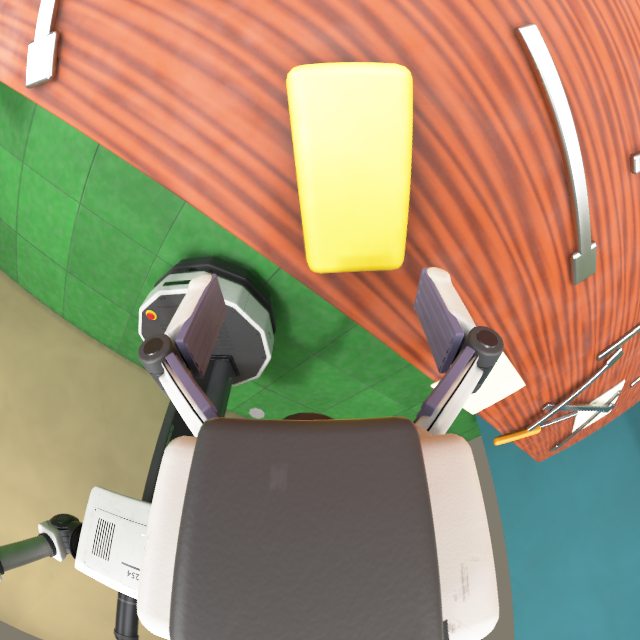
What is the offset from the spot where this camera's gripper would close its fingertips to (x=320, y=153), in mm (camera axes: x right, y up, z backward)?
(1, 64, 16)

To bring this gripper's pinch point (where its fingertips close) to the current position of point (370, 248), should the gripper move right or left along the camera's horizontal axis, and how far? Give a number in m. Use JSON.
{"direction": "right", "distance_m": 0.029}

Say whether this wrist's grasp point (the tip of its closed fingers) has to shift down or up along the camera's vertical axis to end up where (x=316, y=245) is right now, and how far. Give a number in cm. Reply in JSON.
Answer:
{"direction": "up", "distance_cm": 2.6}

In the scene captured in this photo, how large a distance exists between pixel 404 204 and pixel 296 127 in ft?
0.222

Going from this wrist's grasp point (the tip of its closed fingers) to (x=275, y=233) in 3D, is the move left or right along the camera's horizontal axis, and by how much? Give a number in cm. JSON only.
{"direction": "left", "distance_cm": 2.9}

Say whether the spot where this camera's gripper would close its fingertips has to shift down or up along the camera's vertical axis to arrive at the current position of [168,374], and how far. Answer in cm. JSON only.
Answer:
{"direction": "down", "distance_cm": 3.3}

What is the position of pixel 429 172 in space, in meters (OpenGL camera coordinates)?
(0.067, 0.090, -0.149)

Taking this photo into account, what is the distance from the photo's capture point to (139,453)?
1283 millimetres

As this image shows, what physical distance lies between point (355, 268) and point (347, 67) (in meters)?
0.111

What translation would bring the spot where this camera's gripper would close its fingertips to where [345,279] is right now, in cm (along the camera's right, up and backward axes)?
(1.9, 1.5, -7.1)

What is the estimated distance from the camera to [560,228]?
16.4cm

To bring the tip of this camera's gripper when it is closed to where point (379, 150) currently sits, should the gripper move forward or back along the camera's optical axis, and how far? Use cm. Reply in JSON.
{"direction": "back", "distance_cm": 1.8}

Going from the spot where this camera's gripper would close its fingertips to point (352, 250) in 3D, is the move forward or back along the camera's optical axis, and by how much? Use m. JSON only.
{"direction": "forward", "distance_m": 0.021}

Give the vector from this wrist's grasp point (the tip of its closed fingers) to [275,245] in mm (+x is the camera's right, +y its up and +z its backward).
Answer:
(-30, 36, -52)

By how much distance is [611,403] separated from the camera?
0.385 metres

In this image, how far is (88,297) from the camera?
46.79 inches

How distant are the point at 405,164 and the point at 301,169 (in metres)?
0.052

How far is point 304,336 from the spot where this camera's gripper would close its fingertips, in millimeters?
1238

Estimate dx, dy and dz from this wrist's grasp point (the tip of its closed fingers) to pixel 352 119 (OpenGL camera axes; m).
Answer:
(0.015, 0.077, 0.028)

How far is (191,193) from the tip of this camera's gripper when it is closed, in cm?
10.9
